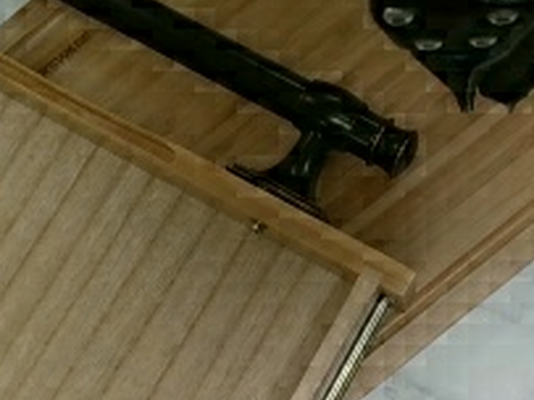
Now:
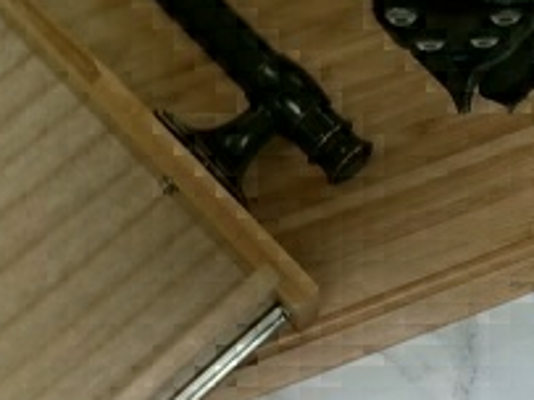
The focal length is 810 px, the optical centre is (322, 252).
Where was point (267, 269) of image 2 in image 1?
[367, 271]
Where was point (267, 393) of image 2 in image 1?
[392, 373]
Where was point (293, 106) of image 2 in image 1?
[337, 121]
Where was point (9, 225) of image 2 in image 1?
[129, 300]
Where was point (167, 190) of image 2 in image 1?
[257, 230]
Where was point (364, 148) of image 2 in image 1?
[411, 138]
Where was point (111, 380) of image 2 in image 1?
out of view
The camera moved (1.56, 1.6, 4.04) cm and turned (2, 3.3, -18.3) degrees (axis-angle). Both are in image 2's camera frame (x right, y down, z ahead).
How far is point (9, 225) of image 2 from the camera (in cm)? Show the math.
In image 1: (129, 300)
Lens distortion: small
Without the rotation = (129, 300) rotated by (-2, -3.3, 18.3) degrees = (69, 257)
Shift in x = 69 - 9 = 60 px
Pixels from centre = 69 - 322 = -253 px
Depth = (focal length · move right - pixels from centre · move ahead) / shift = (810 · 1.56 - (-253) · 4.04) / 60 = (1263.6 - (-1022.12)) / 60 = 2285.72 / 60 = 38.1 cm
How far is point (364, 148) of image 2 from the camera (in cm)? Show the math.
In image 1: (411, 138)
Lens distortion: small
Without the rotation = (411, 138) rotated by (-2, -3.3, 18.3) degrees = (391, 193)
Shift in y = 193 - 148 = 45 px
Pixels from centre = 193 - 252 = -59 px
Depth = (focal length · move down - pixels from centre · move ahead) / shift = (810 · 1.6 - (-59) · 4.04) / 45 = (1296 - (-238.36)) / 45 = 1534.36 / 45 = 34.1 cm
